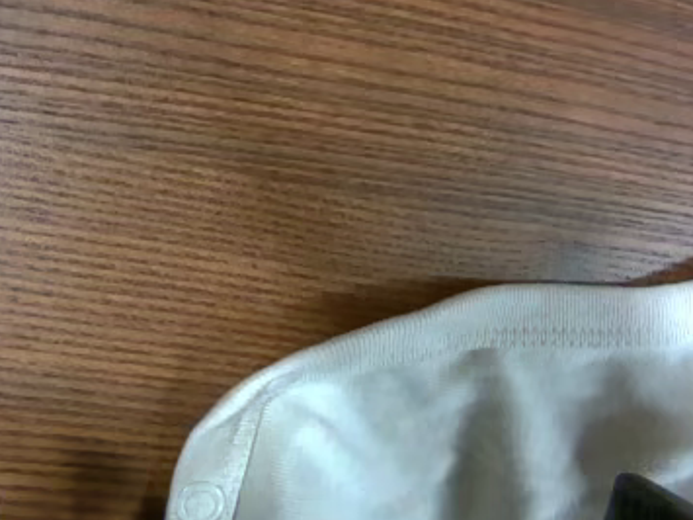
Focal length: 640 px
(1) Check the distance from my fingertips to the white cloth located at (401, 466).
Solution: Looks like 47 millimeters.
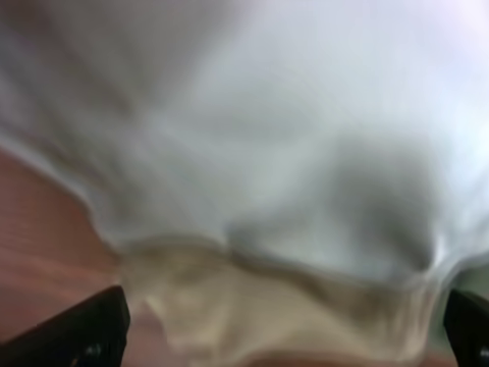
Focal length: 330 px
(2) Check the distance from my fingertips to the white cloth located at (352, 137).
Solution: Looks like 50 millimeters.
